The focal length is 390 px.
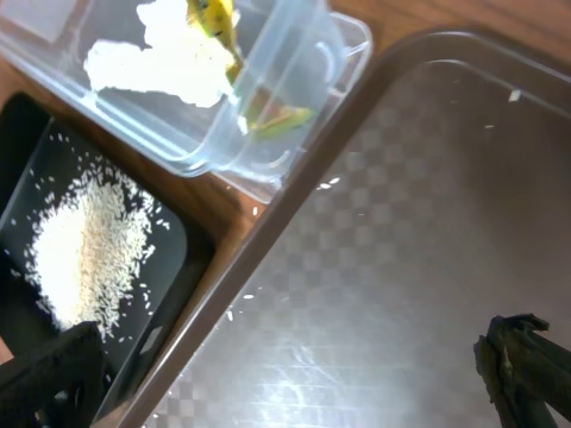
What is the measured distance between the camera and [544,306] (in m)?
0.207

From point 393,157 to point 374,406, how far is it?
0.157 m

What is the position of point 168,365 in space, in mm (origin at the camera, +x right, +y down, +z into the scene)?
(-93, 121, 308)

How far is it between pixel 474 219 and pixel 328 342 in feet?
0.392

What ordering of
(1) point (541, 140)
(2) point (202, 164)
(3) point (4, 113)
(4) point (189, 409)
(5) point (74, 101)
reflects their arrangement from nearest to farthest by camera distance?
(2) point (202, 164) → (1) point (541, 140) → (5) point (74, 101) → (4) point (189, 409) → (3) point (4, 113)

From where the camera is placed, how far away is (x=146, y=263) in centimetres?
32.4

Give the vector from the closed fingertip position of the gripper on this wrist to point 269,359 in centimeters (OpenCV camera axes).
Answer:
(-1.1, 6.8, 17.6)

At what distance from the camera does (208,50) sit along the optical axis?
244mm

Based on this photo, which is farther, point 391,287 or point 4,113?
point 4,113

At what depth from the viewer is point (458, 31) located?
0.781 ft

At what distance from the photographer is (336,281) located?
0.257 metres

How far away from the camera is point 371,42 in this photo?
0.265 metres

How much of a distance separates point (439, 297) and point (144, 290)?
9.06 inches

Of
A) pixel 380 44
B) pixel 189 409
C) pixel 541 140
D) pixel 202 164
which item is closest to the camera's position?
pixel 202 164

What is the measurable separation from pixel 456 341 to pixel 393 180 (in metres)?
0.104

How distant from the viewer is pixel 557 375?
0.222 feet

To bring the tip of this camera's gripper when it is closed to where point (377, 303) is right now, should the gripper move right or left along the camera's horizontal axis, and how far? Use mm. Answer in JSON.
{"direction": "right", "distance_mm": 58}

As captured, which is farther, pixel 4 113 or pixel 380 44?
pixel 4 113

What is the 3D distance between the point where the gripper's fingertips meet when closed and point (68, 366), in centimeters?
4.9

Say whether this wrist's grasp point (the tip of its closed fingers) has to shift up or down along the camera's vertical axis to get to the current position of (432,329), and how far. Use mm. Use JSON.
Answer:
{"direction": "down", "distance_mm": 35}

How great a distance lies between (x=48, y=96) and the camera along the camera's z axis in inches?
16.18

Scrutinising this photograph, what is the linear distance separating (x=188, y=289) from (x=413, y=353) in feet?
0.539

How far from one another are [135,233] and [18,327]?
0.146 m

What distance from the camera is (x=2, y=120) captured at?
14.52 inches

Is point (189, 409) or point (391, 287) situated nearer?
point (391, 287)

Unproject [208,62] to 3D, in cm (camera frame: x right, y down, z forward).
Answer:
(-4.9, -9.7, 24.5)

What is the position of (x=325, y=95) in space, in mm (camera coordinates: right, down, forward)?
(27, -81, 265)
